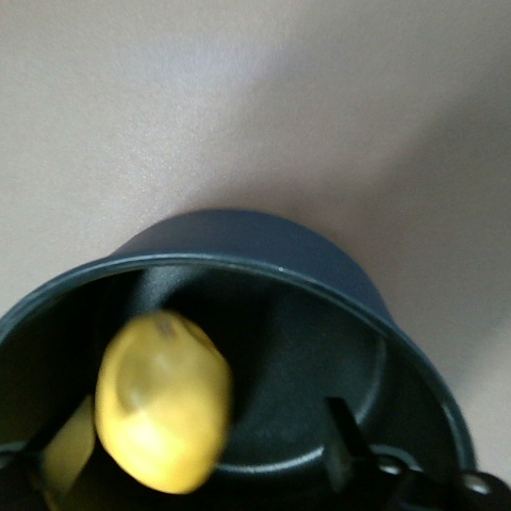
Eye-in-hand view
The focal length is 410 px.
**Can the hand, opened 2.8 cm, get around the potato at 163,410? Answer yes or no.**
no

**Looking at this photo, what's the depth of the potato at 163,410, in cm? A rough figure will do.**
15 cm or so.

